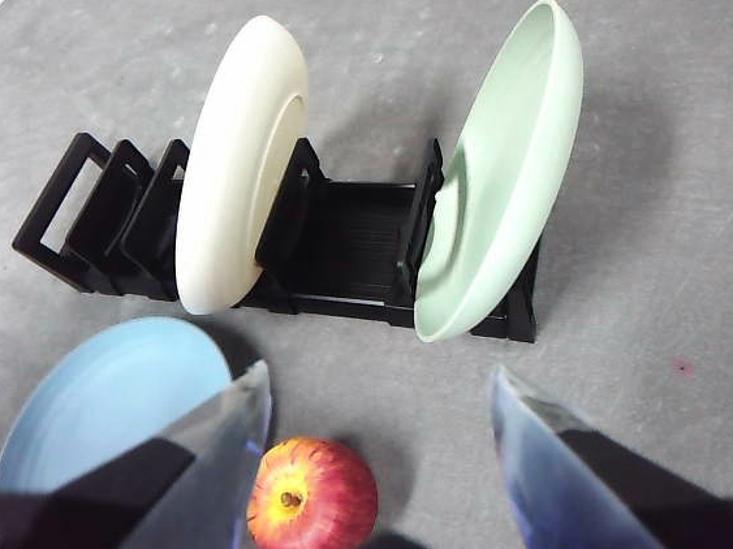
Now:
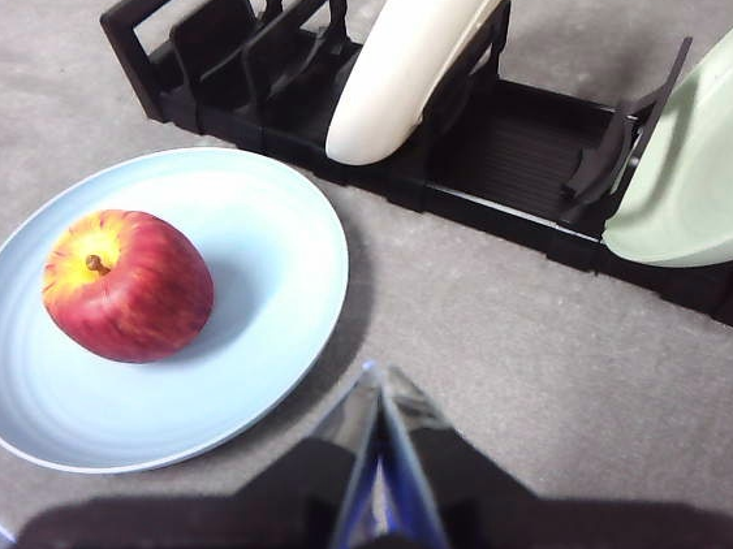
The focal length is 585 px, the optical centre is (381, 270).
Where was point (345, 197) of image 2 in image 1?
[239, 316]
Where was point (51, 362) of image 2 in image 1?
hidden
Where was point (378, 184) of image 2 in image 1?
[259, 301]
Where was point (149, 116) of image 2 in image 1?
[79, 291]
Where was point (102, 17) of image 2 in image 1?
[13, 242]
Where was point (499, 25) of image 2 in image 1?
[303, 155]
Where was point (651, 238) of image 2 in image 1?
[445, 297]
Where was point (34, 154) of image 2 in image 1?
[5, 351]
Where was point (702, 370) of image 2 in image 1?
hidden
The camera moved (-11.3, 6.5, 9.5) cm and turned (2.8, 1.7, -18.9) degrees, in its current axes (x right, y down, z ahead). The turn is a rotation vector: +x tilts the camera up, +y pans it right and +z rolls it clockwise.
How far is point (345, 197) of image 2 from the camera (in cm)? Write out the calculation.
Same point in image 1: (239, 316)
Lens distortion: small
Corrected for the turn = (239, 316) rotated by (-2.8, -1.7, 18.9) degrees = (208, 293)
Disparity in x = 208 - 345 = -137 px
Pixels from centre = 208 - 381 = -173 px
Depth = (focal length * move right - pixels from centre * move ahead) / disparity = (585 * (-11.3) - (-173) * 9.5) / (-137) = (-6610.5 - (-1643.5)) / (-137) = -4967 / (-137) = 36.3 cm
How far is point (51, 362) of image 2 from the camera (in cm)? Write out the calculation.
Same point in image 1: hidden, so can't triangulate
Estimated depth: about 30.3 cm
